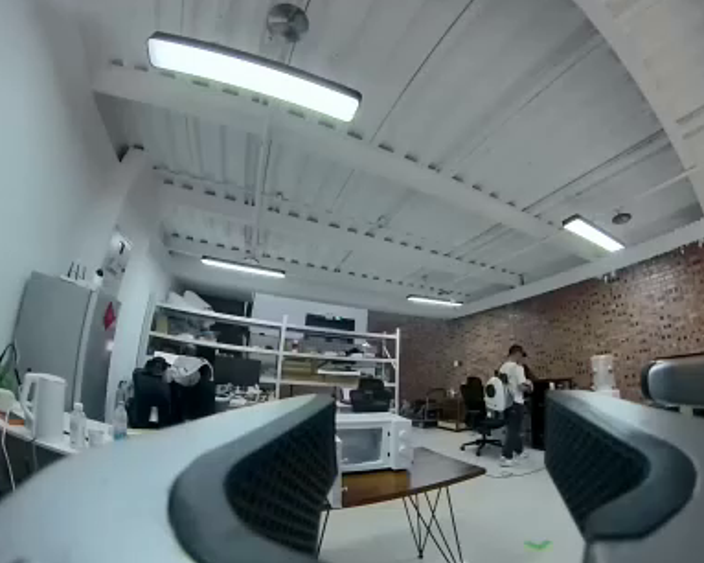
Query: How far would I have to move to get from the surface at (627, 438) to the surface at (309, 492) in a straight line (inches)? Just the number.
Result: 4.4
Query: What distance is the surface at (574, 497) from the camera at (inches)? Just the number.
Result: 2.7
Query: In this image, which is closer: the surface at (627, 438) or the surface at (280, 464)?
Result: surface at (627, 438)
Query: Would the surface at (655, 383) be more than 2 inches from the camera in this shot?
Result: yes
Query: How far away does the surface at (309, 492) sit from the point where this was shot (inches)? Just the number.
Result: 3.8
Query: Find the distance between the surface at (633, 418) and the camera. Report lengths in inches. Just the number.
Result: 2.1
